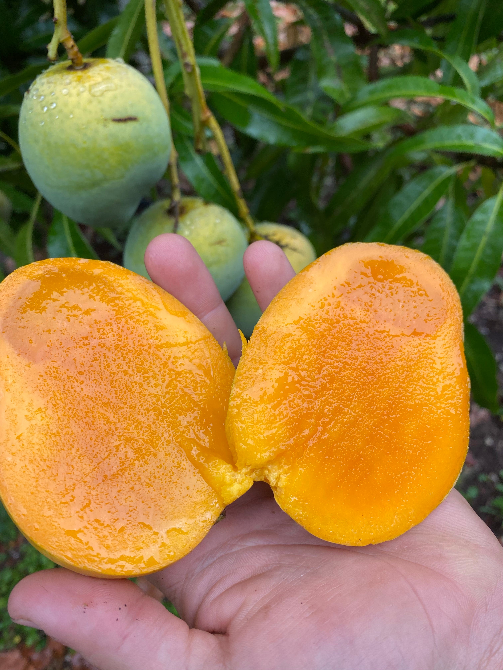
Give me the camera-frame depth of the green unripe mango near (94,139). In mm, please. Close to 349 mm.
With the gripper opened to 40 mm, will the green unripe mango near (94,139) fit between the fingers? No
